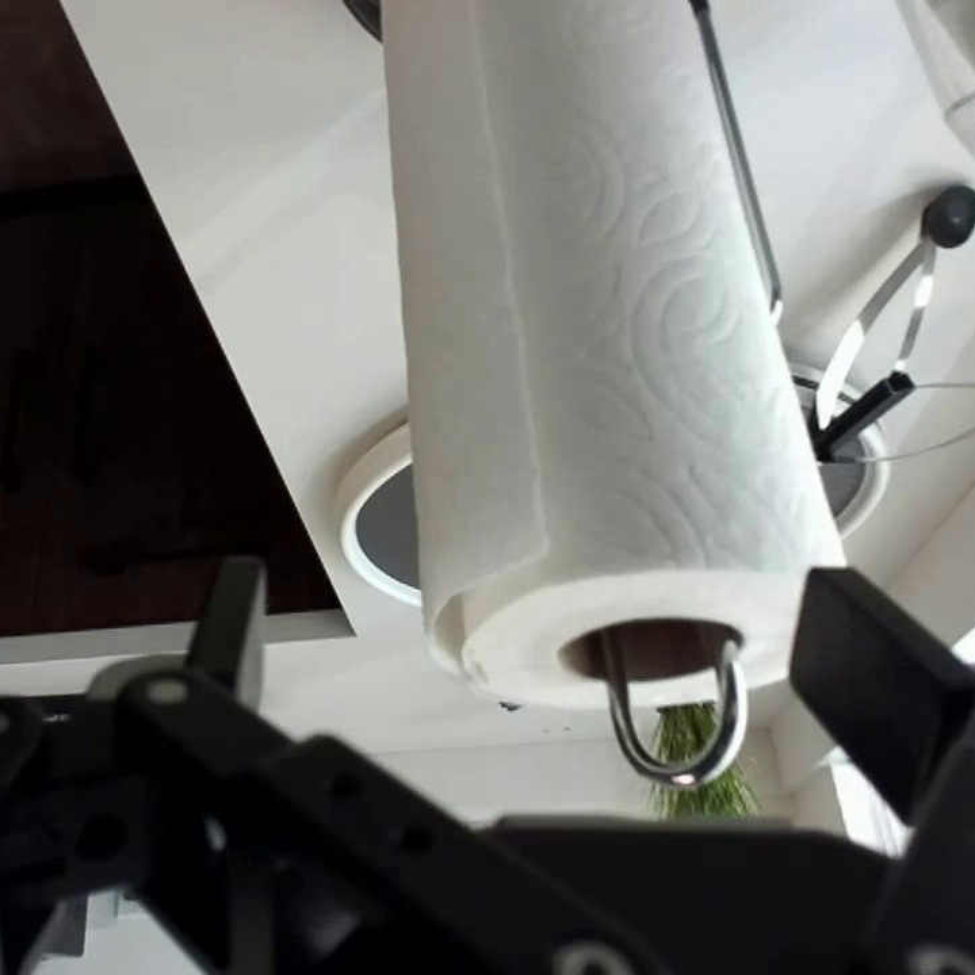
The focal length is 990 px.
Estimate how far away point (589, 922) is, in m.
0.072
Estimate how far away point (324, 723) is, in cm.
156.8
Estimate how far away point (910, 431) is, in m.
0.782
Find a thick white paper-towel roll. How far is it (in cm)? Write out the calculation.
Position in the image: (620, 312)
Opposite edges: (407, 361), (779, 336)
Span in pixels = √((779 − 407)² + (361 − 336)²) = 373 px
Physical span ≈ 9.0 cm
Distance = focal length × physical span / span in pixels = 990 × 9.0 / 373 = 23.9 cm
